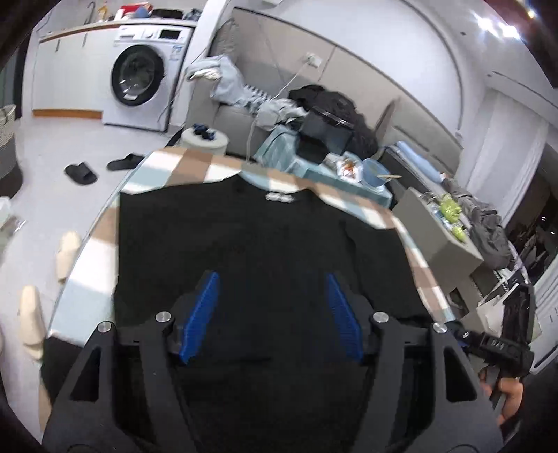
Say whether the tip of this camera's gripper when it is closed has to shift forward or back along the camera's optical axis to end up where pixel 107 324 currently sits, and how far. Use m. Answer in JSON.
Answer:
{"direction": "back", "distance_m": 0.075}

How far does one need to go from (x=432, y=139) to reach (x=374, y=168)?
2.795 meters

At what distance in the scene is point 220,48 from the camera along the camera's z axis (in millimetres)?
1471

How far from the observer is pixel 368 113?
102.08 inches

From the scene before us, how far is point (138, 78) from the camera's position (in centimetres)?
138.9

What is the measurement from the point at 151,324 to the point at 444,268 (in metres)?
1.058

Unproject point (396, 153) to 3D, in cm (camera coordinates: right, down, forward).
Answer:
(178.6, -93.0, 257.9)

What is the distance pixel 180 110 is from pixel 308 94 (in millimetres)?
1231

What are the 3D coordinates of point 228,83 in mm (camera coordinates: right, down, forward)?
(-310, -997, 1329)

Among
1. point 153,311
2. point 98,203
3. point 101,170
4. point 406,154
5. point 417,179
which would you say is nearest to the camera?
point 153,311

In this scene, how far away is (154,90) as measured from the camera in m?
1.416

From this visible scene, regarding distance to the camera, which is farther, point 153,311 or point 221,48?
point 221,48

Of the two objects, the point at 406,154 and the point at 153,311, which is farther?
the point at 406,154

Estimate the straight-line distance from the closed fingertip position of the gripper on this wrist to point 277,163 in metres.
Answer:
1.105

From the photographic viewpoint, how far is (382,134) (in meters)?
2.748

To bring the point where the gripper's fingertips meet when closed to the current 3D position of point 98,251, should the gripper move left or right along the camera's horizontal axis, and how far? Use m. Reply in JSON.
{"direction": "left", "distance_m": 0.251}

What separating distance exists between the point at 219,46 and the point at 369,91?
6.845ft

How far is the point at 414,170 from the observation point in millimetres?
2198

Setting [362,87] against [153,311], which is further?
[362,87]

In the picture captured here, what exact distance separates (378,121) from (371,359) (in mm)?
3396

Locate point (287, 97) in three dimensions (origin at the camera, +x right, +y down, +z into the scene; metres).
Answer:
(0.172, -1.221, 1.910)

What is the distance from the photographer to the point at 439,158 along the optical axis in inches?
113.63

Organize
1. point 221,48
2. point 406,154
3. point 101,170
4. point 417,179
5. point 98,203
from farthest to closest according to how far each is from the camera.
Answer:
point 406,154 > point 417,179 > point 221,48 > point 101,170 > point 98,203

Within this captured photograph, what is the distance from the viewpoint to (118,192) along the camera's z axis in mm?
334

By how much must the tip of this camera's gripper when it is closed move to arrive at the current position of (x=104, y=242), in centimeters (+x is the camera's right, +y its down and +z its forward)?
(-25.1, 0.0, 12.2)

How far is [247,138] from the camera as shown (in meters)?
1.573

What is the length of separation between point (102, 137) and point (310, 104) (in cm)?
192.0
